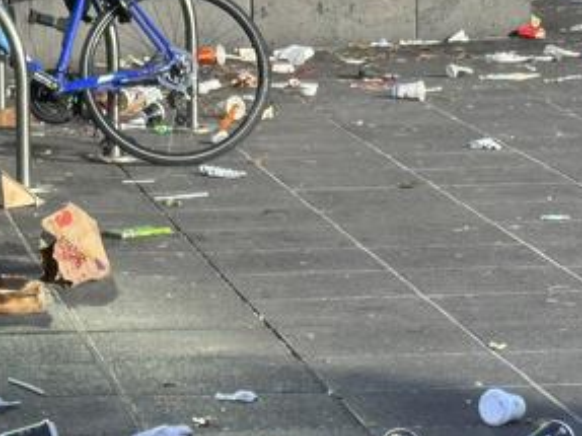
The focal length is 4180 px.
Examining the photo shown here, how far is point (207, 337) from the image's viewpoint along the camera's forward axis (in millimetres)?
11644

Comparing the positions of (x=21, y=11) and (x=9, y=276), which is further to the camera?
(x=21, y=11)

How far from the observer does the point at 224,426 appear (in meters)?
10.2

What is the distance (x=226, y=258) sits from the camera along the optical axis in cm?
1341

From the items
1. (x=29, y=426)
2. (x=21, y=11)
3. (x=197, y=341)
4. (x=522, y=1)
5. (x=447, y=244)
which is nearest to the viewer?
(x=29, y=426)

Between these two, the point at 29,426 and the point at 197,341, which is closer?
the point at 29,426

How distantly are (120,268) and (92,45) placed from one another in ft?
10.5

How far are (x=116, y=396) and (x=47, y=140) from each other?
6676mm

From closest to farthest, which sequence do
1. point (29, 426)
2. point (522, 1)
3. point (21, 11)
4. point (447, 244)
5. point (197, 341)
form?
point (29, 426), point (197, 341), point (447, 244), point (21, 11), point (522, 1)

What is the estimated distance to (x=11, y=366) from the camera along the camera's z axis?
11112 millimetres

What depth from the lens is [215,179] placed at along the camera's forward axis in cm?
1585

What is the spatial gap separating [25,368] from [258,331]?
36.4 inches

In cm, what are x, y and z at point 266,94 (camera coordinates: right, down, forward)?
(-10, -50, 1688)

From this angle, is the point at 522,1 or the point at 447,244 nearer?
the point at 447,244

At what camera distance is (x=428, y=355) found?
446 inches

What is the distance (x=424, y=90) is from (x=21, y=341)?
798 cm

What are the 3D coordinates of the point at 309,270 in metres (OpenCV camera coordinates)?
(0.06, 0.17, 13.13)

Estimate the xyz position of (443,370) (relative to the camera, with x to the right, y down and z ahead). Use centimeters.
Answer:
(40, 40, 1107)

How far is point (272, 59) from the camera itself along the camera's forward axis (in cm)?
2120

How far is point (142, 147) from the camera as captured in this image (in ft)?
53.7

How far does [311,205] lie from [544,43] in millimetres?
7790

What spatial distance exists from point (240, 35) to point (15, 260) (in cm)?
747

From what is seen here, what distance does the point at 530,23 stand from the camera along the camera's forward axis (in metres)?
23.3
